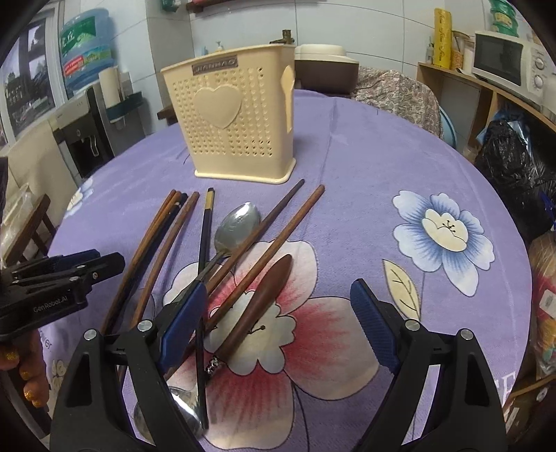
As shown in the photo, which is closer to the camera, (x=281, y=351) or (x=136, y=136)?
(x=281, y=351)

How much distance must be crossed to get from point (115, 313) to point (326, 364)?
6.81 inches

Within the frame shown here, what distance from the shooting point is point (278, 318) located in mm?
140

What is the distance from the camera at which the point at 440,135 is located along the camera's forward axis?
0.644 m

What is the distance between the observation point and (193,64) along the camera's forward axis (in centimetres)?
15.8

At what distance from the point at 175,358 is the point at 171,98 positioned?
25.1 centimetres

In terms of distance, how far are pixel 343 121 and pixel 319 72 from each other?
13.68 inches

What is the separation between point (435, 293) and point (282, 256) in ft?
0.448

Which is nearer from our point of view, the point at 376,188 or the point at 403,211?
the point at 403,211

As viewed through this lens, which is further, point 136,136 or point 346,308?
point 136,136

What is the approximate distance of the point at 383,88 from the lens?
58.3 cm

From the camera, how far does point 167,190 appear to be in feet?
0.847

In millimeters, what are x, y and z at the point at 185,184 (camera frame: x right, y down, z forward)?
(-124, -53, 264)

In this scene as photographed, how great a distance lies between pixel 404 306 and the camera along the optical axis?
0.133m

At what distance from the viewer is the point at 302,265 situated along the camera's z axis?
0.169 metres

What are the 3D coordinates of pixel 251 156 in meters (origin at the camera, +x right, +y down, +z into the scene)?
(-0.030, -0.076, 0.232)

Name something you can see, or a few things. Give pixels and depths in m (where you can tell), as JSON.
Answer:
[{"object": "black bag", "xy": [514, 167]}, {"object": "holder", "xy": [240, 118], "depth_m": 0.198}, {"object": "wood-handled utensil", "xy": [267, 288], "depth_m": 0.146}, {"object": "microwave", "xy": [503, 58]}, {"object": "spoon", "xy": [238, 222], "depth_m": 0.188}]

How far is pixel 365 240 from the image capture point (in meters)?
0.182
